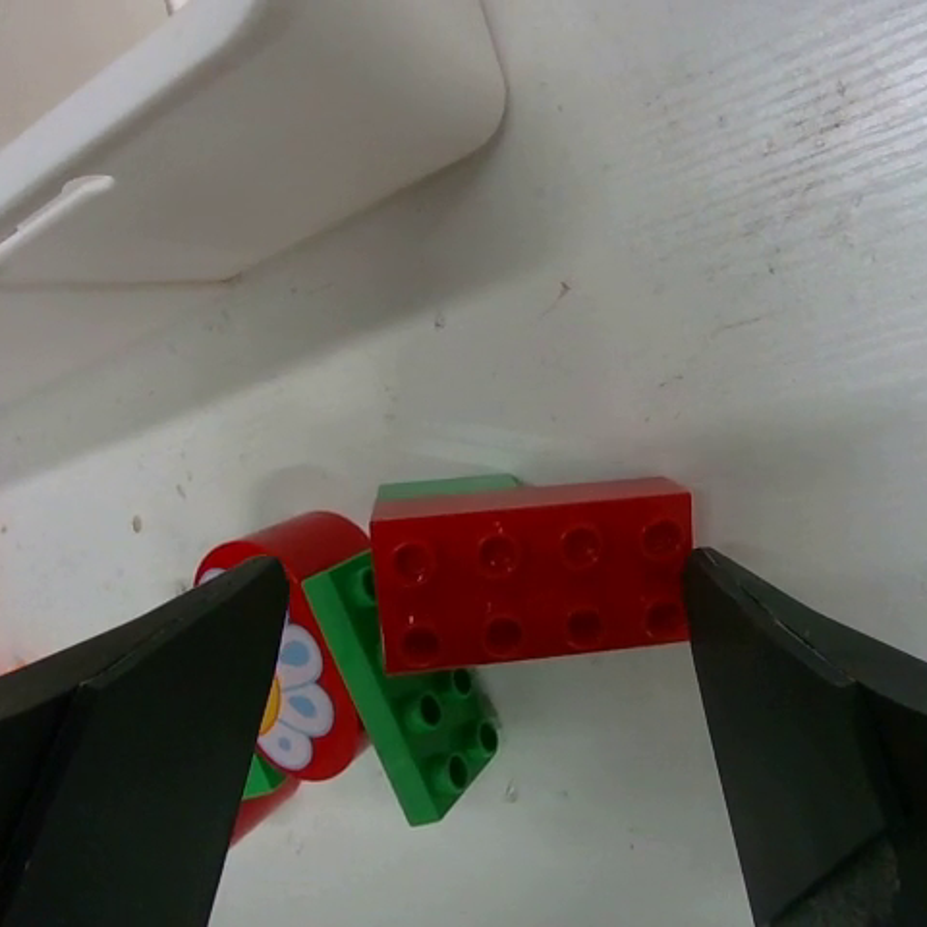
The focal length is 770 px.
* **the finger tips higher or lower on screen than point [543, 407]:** lower
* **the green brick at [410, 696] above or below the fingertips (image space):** below
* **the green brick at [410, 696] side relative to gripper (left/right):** left
